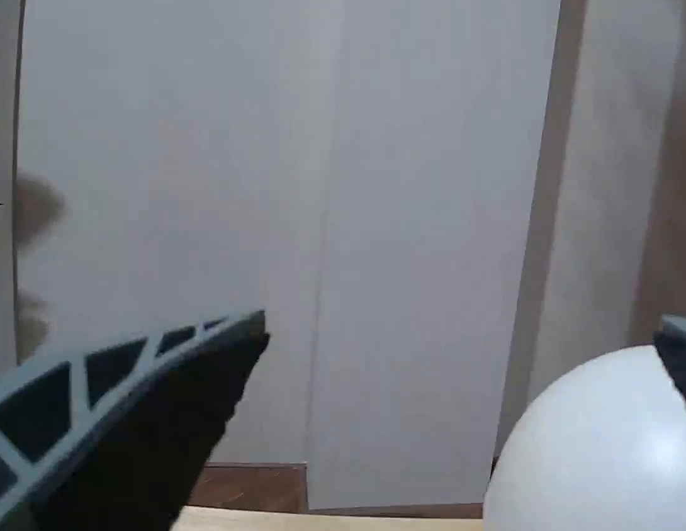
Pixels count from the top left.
In the depth comparison of the spot at pixel [423, 138] and the spot at pixel [400, 438], the closer one is the spot at pixel [423, 138].
The distance from the camera to the spot at pixel [490, 134] is 1.44 meters.
The Euclidean distance from the spot at pixel [270, 117] to the spot at pixel [141, 68] measures 0.33 meters.
The depth at the spot at pixel [578, 107] is 1.59 meters.
Between the spot at pixel [308, 374] and the spot at pixel [141, 68], the one lying at greater depth is the spot at pixel [308, 374].
